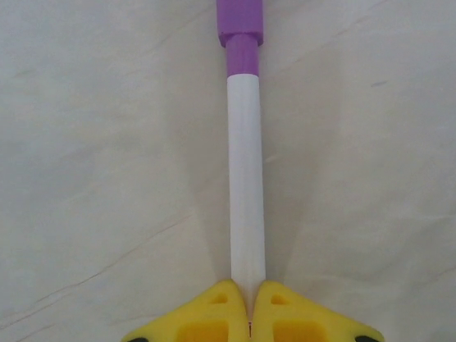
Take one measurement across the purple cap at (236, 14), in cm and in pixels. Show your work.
True size ≈ 1.2 cm
Edges: (217, 15), (261, 14)
Apparent size = √((261 - 217)² + (15 - 14)²) = 44 px
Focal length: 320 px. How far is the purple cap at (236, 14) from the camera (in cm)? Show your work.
Distance from the camera = focal length × true size / apparent size = 320 × 1.2 / 44 = 8.7 cm
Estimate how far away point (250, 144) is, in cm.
8.7
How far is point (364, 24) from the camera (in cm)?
9.4
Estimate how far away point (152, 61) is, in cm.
9.8
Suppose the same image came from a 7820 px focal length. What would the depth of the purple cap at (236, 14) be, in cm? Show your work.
Distance from the camera = focal length × true size / apparent size = 7820 × 1.2 / 44 = 213.3 cm
